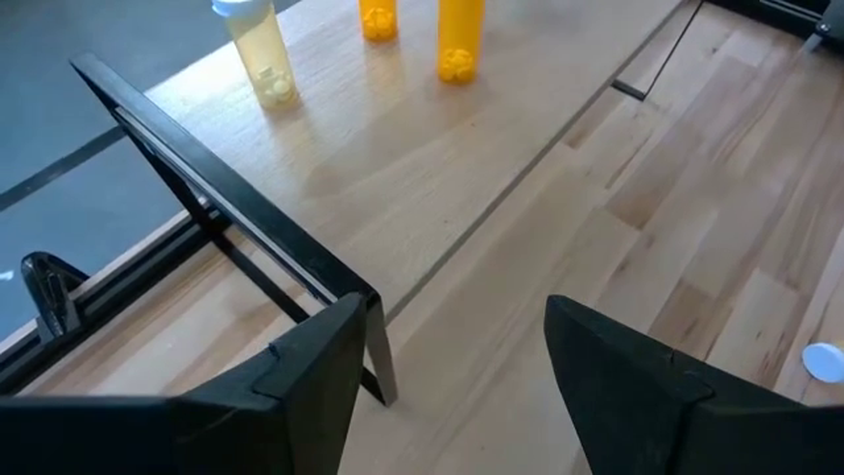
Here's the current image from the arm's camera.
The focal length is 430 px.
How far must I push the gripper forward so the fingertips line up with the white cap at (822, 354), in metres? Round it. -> 0.16m forward.
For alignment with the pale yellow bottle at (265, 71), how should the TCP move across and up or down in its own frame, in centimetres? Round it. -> Move the gripper 9cm left and 6cm up.
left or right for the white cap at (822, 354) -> right
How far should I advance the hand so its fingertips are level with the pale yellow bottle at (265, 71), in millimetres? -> The pale yellow bottle at (265, 71) is 135mm ahead.
